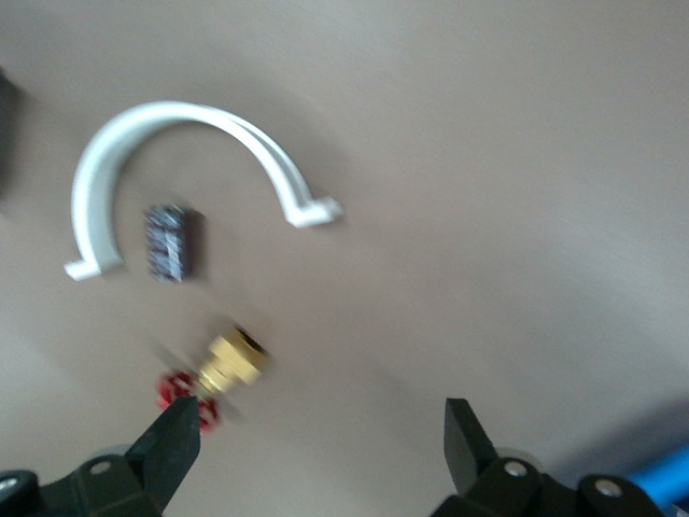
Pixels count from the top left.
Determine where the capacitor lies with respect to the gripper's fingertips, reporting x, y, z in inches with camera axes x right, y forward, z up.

(-4.1, 4.2, 3.0)

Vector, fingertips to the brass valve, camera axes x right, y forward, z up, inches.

(-3.1, 5.1, -0.6)

